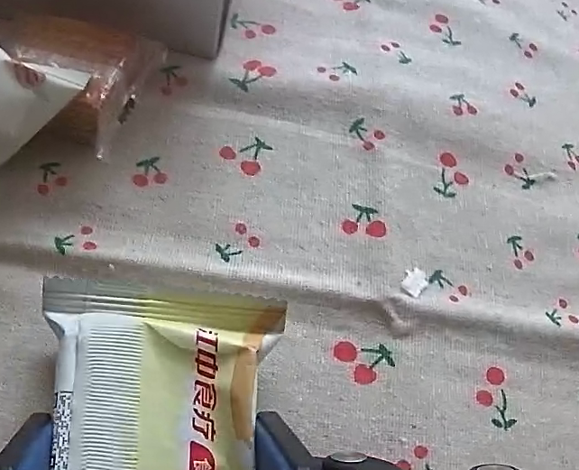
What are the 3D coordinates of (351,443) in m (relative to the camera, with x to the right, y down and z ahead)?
(0.018, 0.054, 0.172)

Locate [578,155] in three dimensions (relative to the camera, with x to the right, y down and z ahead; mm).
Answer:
(115, -31, 248)

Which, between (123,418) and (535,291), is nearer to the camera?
(123,418)

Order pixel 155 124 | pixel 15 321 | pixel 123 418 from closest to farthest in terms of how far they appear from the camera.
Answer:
pixel 123 418 < pixel 15 321 < pixel 155 124

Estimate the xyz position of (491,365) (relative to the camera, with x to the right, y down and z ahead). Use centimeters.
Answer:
(6.1, 3.8, 19.2)

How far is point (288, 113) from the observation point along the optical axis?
227 millimetres

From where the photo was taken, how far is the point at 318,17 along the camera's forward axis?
260 mm

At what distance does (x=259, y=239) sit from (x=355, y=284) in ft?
0.103

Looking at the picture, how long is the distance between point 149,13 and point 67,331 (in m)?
0.127

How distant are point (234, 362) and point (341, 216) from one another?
0.080m

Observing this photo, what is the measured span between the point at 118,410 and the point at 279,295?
0.235ft

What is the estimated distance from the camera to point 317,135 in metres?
0.225

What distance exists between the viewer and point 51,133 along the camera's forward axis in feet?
0.663

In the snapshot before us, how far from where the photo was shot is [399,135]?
23.1 centimetres

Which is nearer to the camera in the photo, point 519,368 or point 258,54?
point 519,368

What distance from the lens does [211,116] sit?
221mm

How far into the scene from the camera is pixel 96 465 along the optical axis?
0.121 metres

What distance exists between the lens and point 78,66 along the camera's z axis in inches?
7.76

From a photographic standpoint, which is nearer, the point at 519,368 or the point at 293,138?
the point at 519,368

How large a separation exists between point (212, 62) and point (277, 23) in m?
0.037

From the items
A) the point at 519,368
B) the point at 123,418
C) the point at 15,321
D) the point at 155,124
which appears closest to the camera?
the point at 123,418

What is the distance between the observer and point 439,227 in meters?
0.215

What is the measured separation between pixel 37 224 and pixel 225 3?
95 mm
